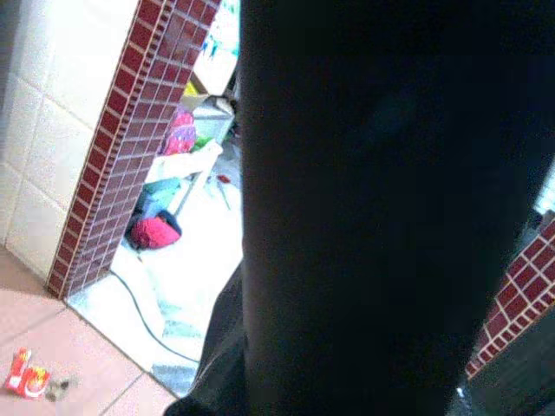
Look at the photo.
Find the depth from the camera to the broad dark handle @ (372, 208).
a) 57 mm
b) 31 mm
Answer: a
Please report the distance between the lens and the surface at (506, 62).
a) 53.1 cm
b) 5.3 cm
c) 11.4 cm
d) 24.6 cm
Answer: b
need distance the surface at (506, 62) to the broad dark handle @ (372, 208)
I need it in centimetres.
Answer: 3.0 cm
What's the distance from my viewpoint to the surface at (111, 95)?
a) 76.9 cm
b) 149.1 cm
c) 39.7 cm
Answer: a
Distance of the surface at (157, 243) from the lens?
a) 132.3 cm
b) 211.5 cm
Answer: a
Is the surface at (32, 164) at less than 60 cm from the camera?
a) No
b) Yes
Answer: a
